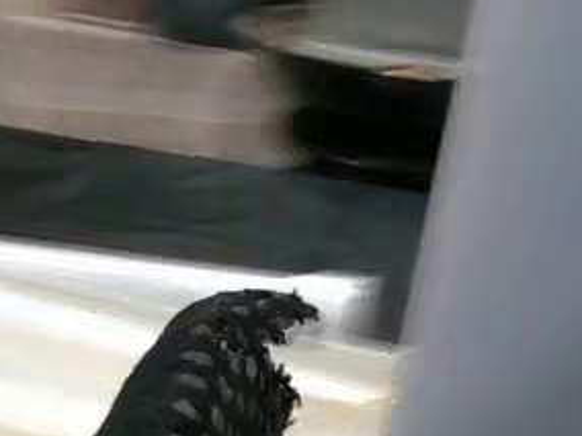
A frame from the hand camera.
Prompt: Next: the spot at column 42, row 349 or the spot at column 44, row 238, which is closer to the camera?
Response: the spot at column 42, row 349

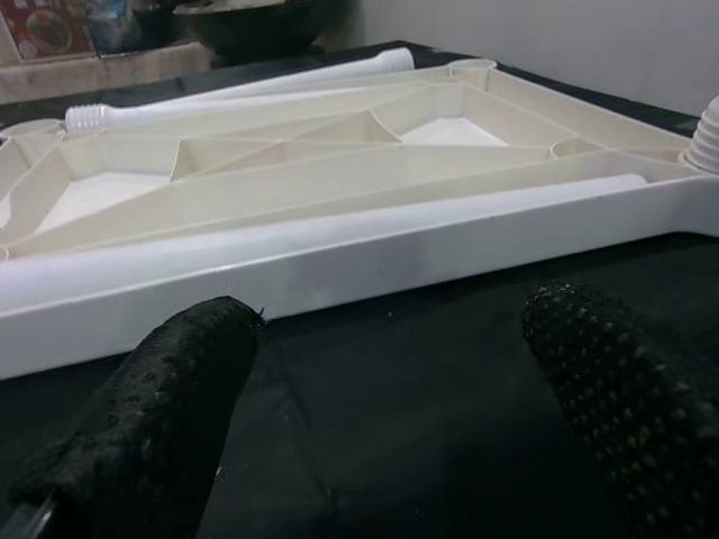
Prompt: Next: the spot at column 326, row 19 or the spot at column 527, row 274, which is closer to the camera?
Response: the spot at column 527, row 274

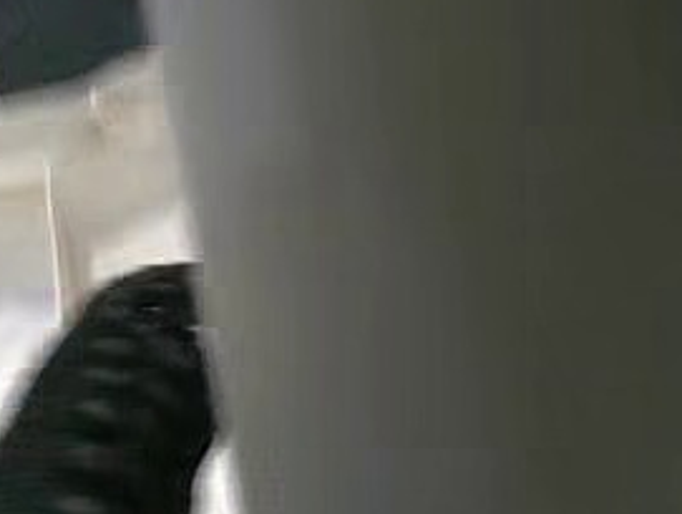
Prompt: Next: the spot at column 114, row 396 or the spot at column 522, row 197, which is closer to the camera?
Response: the spot at column 522, row 197

